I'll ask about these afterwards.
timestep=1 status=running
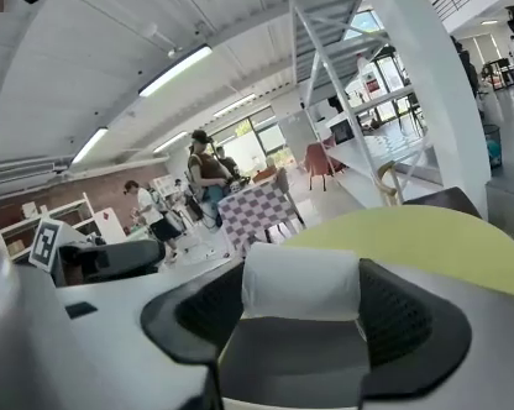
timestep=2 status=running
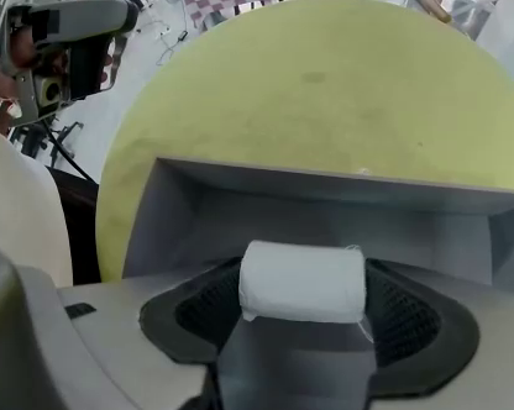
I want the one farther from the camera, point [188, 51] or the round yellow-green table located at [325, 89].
Point [188, 51]

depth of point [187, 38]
1.48 m

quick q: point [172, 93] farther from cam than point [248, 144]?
Yes

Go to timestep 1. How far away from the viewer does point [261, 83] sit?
4.08 m

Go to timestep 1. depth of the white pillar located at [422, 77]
0.58 m

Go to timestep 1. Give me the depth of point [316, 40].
0.79 m

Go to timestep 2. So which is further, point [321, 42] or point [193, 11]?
Point [193, 11]

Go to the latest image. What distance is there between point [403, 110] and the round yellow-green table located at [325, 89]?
0.08 m

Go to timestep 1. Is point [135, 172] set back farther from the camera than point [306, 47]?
Yes

